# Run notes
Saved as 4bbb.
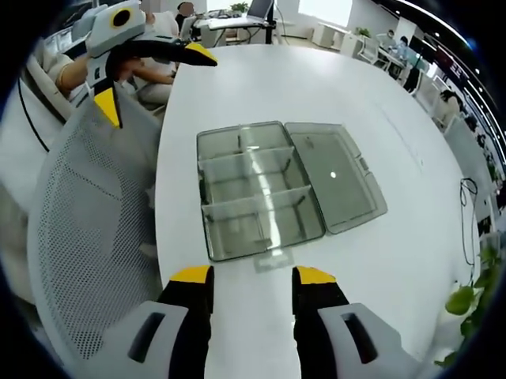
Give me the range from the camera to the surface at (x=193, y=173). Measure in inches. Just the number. 9.0
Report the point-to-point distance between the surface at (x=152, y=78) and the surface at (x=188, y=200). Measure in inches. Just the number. 40.1
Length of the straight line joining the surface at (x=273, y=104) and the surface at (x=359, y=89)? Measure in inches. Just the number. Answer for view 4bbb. 13.9
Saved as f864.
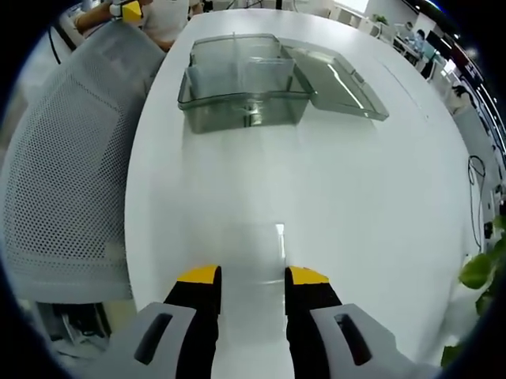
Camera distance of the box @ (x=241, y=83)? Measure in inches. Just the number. 6.9
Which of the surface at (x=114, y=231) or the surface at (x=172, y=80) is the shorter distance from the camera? surface at (x=114, y=231)
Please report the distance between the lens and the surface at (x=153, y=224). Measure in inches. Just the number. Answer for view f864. 5.0
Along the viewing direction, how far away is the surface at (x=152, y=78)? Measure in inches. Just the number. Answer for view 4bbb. 27.7
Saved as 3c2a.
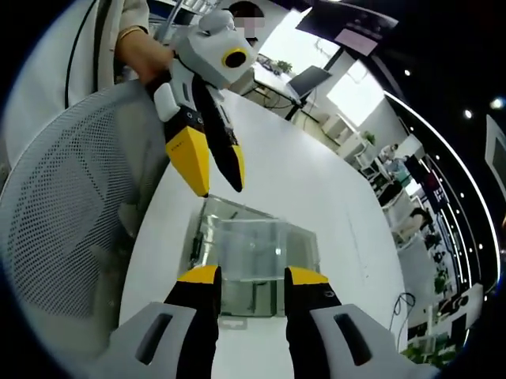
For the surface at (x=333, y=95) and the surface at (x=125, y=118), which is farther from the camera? surface at (x=333, y=95)
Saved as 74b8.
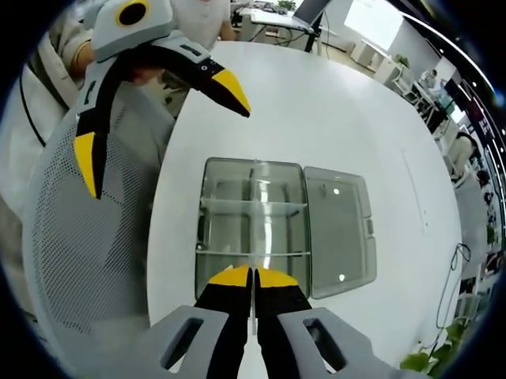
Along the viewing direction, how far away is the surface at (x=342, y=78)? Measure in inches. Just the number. 16.9
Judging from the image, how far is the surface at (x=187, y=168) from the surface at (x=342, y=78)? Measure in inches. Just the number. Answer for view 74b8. 23.3
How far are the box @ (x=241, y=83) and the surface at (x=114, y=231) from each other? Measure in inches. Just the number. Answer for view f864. 8.7
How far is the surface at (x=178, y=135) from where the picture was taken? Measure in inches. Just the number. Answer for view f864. 6.1
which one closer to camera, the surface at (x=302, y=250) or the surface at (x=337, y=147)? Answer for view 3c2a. surface at (x=302, y=250)
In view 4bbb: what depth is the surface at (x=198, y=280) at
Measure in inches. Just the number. 3.4
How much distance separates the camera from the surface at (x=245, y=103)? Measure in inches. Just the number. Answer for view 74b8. 5.0
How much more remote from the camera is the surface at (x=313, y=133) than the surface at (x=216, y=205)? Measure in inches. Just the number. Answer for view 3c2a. 130.4
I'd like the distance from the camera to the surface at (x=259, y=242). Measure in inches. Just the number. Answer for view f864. 5.0
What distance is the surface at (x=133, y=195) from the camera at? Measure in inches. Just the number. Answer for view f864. 5.3
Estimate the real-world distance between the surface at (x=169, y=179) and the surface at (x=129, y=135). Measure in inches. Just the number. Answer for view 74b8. 3.9
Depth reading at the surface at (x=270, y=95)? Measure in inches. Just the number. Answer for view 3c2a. 114.4
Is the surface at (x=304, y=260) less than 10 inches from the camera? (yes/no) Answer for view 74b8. yes
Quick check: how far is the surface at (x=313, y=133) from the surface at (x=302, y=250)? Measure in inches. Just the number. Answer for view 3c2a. 150.5
